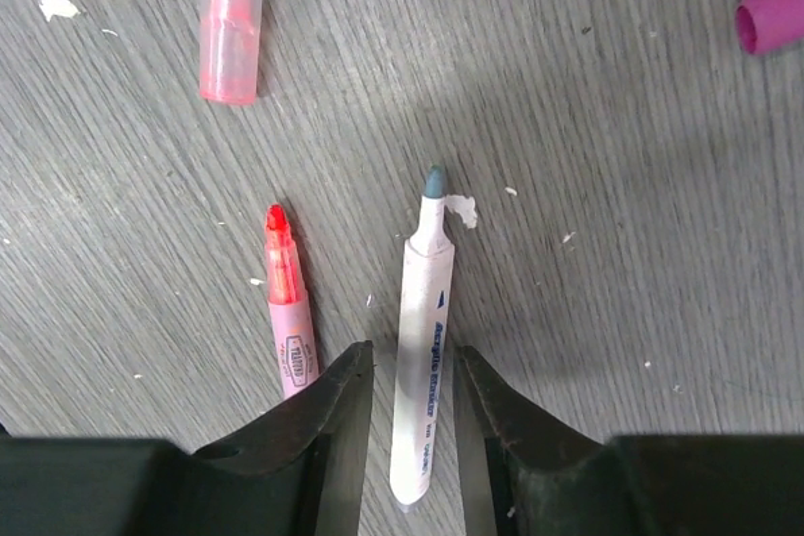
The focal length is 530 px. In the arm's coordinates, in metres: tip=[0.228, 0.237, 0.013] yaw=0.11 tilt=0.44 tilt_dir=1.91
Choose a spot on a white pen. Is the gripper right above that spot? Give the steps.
White pen: pixel (428, 265)
Going straight down, the gripper lands at: (411, 355)
Gap right in the image ≈ 0.005 m
Gap up in the image ≈ 0.030 m
Image right, in the arm's axes = (cos(yaw), sin(yaw)) = (cos(0.11), sin(0.11)) = (0.994, 0.110)
Image up, in the arm's axes = (-sin(yaw), cos(yaw)) = (-0.110, 0.994)
Move = gap right * image right + gap up * image up = 0.005 * (0.994, 0.110) + 0.030 * (-0.110, 0.994) = (0.002, 0.030) m
Target = tip + move = (0.228, 0.237) + (0.002, 0.030) = (0.230, 0.267) m
Length of the move = sqrt(0.002^2 + 0.030^2) = 0.030 m
Lined up (within 0.02 m)? 0.030 >= 0.02, so no
